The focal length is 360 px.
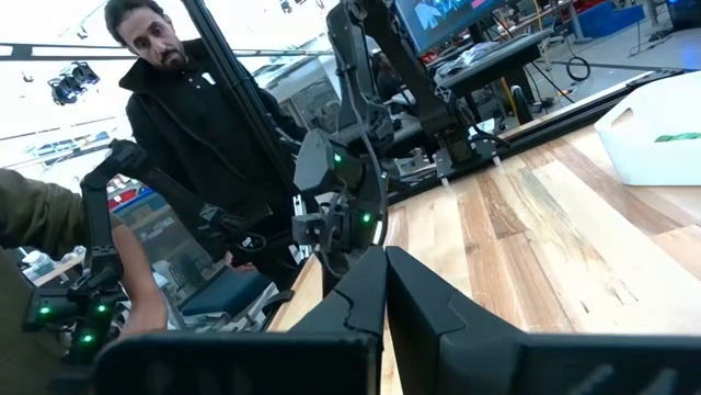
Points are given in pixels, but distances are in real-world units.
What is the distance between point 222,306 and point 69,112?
309.0 centimetres

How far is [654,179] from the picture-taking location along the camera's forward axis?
39.6cm

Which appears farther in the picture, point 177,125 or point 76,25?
point 76,25

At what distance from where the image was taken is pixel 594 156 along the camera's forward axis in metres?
0.536

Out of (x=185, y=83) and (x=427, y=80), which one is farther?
(x=185, y=83)

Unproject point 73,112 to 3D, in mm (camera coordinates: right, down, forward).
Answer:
(-2656, -829, 3376)

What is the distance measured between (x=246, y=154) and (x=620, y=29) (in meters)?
5.472

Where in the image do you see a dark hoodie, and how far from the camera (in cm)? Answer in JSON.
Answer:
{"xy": [203, 131], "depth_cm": 120.8}

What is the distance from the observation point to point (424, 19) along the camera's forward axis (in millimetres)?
1311

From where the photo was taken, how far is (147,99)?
1.161 meters

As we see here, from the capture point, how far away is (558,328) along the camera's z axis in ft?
0.979

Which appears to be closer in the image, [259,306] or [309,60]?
[259,306]

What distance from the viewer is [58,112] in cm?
331.9

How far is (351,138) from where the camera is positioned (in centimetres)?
46.0

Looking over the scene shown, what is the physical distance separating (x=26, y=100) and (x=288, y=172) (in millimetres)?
3718

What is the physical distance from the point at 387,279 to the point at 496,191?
0.559 m

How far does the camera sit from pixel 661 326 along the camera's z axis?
0.850ft

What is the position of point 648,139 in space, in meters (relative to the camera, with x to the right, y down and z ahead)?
(0.323, -0.064, 0.381)
